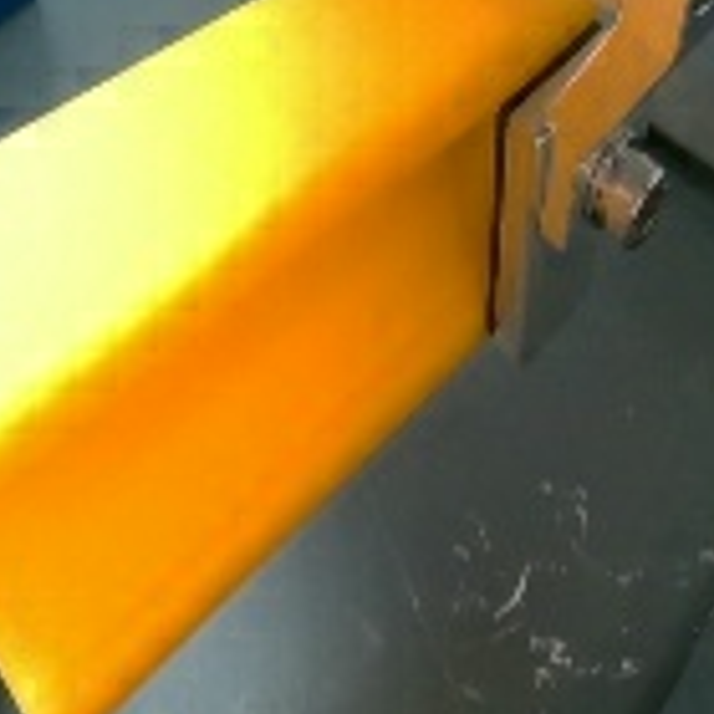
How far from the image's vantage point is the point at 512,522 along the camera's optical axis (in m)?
0.204

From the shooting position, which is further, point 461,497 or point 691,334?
point 691,334

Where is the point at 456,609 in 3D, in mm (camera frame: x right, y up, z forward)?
(25, -47, 193)

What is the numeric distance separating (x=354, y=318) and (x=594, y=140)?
0.041 metres

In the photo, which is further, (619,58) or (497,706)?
(497,706)

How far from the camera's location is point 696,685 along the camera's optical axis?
16.5cm

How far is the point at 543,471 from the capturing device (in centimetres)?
21.1

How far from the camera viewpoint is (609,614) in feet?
0.622

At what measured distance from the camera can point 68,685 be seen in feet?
0.348

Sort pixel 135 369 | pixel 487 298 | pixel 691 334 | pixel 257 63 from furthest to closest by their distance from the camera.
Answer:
pixel 691 334 > pixel 487 298 > pixel 257 63 > pixel 135 369

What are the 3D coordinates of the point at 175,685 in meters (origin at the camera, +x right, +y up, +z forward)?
(-0.042, -0.058, 0.188)

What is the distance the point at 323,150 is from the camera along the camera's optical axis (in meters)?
0.104

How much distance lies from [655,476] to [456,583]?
5.9cm

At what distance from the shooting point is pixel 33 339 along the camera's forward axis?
8.9cm

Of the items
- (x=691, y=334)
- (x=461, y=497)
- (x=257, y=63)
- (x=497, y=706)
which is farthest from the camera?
(x=691, y=334)

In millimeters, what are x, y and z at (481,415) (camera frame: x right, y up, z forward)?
(35, -12, 221)

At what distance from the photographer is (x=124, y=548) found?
10.5 centimetres

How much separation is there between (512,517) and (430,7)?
4.49 inches

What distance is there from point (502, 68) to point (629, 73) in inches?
0.72

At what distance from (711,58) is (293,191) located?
0.204 m

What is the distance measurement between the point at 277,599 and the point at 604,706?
0.265ft

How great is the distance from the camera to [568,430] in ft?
0.711

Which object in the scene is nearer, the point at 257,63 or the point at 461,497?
the point at 257,63
